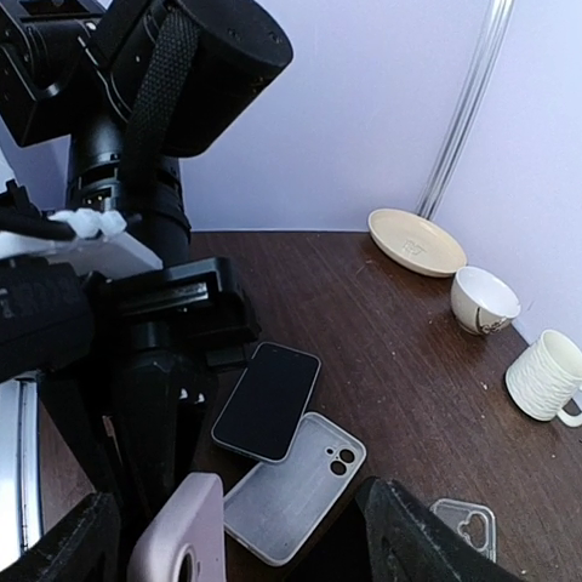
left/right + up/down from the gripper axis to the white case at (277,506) 3.2 cm right, 20.7 cm down
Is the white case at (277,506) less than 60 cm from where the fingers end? Yes
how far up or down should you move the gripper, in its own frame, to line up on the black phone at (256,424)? 17.4 cm down
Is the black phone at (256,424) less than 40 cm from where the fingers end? Yes
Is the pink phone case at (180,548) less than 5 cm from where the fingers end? Yes
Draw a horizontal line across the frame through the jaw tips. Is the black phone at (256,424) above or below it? Above
